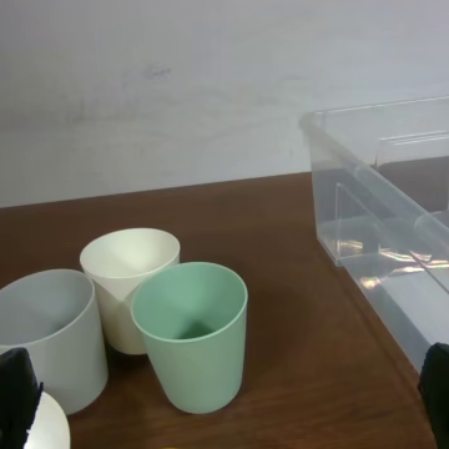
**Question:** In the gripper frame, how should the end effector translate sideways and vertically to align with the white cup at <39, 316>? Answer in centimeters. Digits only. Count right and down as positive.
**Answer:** (-14.6, 12.3)

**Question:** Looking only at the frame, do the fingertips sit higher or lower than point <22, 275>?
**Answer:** lower

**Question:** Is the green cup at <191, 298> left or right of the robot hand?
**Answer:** left

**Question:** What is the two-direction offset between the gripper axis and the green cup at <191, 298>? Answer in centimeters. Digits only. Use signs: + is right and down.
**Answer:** (-3.1, 11.2)

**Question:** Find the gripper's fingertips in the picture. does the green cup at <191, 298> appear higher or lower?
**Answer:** higher

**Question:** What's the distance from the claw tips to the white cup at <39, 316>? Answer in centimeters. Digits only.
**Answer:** 25.7

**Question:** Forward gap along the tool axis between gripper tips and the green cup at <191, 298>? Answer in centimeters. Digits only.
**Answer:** 17.9

